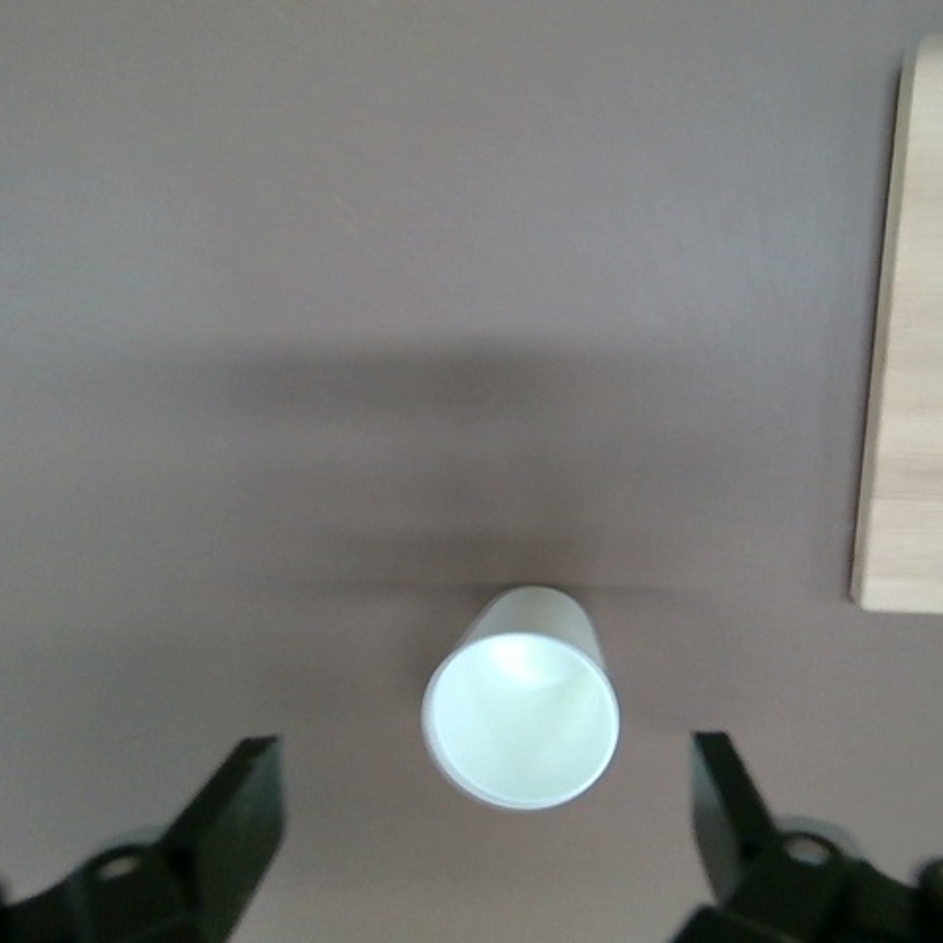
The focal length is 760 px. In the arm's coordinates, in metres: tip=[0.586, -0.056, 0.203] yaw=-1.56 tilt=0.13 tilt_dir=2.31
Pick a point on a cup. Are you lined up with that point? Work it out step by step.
Cup: pixel (521, 708)
Where the gripper would land: (549, 516)
Offset right in the picture ≈ -0.011 m
Offset up in the picture ≈ -0.080 m
Picture right, in the arm's axes = (cos(yaw), sin(yaw)) = (cos(-1.56), sin(-1.56)) = (0.011, -1.000)
Picture up, in the arm's axes = (-sin(yaw), cos(yaw)) = (1.000, 0.011)
Move = offset right · picture right + offset up · picture up = -0.011 · (0.011, -1.000) + (-0.080) · (1.000, 0.011) = (-0.080, 0.010) m
New position = tip + move = (0.586, -0.056) + (-0.080, 0.010) = (0.506, -0.046) m
Distance to move = √((-0.080)² + 0.010²) = 0.081 m
Lined up (within 0.02 m)? 0.081 ≥ 0.02, so no
